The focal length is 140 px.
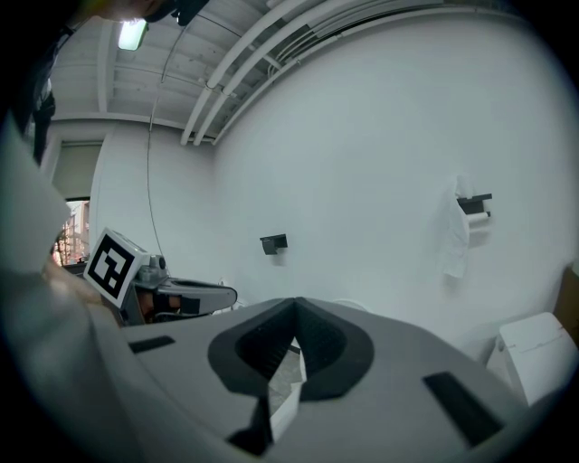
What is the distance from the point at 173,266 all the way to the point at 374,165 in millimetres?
2018

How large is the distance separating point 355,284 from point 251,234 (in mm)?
950

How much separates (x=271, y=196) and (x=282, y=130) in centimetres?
54.0

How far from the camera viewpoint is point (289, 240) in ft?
3.19

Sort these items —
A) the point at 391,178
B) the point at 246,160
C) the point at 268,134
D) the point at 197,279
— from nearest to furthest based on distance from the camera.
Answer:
1. the point at 391,178
2. the point at 268,134
3. the point at 246,160
4. the point at 197,279

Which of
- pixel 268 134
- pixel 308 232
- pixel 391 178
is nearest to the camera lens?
pixel 391 178

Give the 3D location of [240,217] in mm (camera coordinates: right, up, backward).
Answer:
(-533, 132, -1325)

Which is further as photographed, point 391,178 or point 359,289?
point 359,289

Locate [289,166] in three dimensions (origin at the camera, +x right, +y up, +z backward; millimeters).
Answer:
(-22, 454, -920)

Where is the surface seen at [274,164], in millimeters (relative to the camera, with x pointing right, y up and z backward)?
(-144, 521, -1003)

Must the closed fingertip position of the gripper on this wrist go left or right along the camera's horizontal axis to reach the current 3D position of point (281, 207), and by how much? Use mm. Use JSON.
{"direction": "left", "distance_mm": 75}

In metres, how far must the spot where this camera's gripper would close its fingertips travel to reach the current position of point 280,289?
1.05

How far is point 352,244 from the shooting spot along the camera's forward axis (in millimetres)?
711

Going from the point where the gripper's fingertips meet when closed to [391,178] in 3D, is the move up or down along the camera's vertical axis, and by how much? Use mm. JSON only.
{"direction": "up", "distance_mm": 307}

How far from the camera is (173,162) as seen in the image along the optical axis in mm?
1332

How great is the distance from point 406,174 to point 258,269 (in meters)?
1.27

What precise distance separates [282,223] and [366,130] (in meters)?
0.80

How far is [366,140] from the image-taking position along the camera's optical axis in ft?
1.98

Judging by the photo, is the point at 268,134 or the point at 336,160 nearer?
the point at 336,160

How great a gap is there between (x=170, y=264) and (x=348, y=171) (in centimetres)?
189.8

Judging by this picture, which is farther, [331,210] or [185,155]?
[185,155]

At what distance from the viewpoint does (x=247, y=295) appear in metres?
1.38

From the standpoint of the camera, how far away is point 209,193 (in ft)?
5.47

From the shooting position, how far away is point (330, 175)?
754mm

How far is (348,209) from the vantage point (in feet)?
2.33

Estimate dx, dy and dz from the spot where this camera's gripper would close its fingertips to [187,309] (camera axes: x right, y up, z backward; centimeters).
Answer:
(-11.6, -4.0, -1.7)

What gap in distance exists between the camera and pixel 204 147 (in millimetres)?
1663
